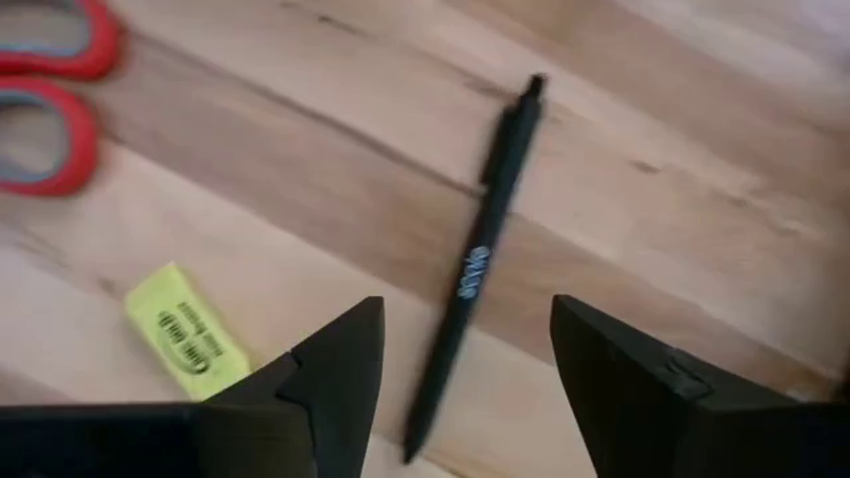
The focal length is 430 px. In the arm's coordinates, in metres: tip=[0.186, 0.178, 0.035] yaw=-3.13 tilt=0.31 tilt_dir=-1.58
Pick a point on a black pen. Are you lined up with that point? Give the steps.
Black pen: at (473, 266)
Where the gripper would land: (461, 285)
Offset right in the image ≈ 0.004 m
Offset up in the image ≈ 0.007 m
Image right, in the arm's axes = (cos(yaw), sin(yaw)) = (cos(-3.13), sin(-3.13)) = (-1.000, -0.012)
Image up, in the arm's axes = (-sin(yaw), cos(yaw)) = (0.012, -1.000)
Move = offset right × image right + offset up × image up = 0.004 × (-1.000, -0.012) + 0.007 × (0.012, -1.000) = (-0.004, -0.007) m
Goal = tip + move = (0.186, 0.178) + (-0.004, -0.007) = (0.182, 0.171) m
Length of the move = √((-0.004)² + (-0.007)²) = 0.008 m
Lined up (within 0.02 m)? 0.008 < 0.02, so yes
